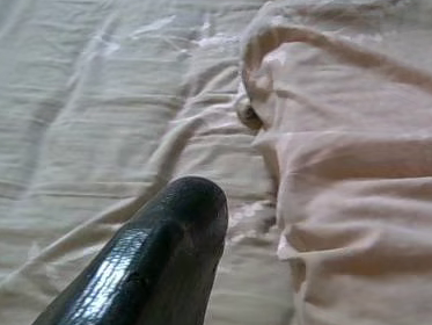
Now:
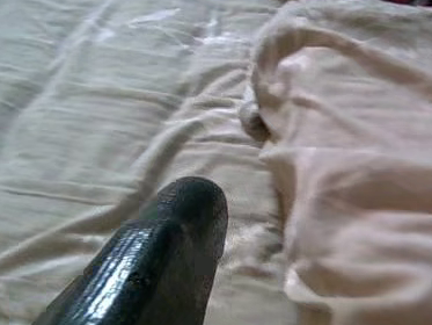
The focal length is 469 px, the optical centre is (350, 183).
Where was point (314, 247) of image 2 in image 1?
[292, 215]
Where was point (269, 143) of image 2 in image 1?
[262, 130]
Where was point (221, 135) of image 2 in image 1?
[220, 128]
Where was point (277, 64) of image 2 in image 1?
[261, 60]
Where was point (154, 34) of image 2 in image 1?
[155, 42]
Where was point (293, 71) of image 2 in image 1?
[274, 66]
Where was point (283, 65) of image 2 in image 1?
[266, 61]
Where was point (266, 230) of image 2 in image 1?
[264, 206]
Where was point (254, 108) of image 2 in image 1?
[246, 101]
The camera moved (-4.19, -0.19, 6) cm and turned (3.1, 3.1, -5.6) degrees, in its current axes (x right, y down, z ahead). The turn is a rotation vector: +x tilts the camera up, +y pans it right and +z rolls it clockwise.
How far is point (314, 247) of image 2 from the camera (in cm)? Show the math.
Same point in image 1: (292, 215)
Lens distortion: small
With the camera's turn undone = (292, 215) rotated by (-3.1, -3.1, 5.6) degrees = (262, 234)
Disparity in x = 262 − 314 = -52 px
Pixels from centre = 262 − 350 = -88 px
Depth = (focal length × move right − pixels from centre × move ahead) ÷ disparity = (469 × (-4.19) − (-88) × 6) ÷ (-52) = (-1965.11 − (-528)) ÷ (-52) = -1437.11 ÷ (-52) = 27.6 cm
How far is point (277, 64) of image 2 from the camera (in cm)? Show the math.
Same point in image 1: (261, 60)
Lens distortion: small
With the camera's turn undone = (261, 60) rotated by (-3.1, -3.1, 5.6) degrees = (247, 76)
Disparity in x = 247 − 277 = -30 px
Pixels from centre = 247 − 350 = -103 px
Depth = (focal length × move right − pixels from centre × move ahead) ÷ disparity = (469 × (-4.19) − (-103) × 6) ÷ (-30) = (-1965.11 − (-618)) ÷ (-30) = -1347.11 ÷ (-30) = 44.9 cm
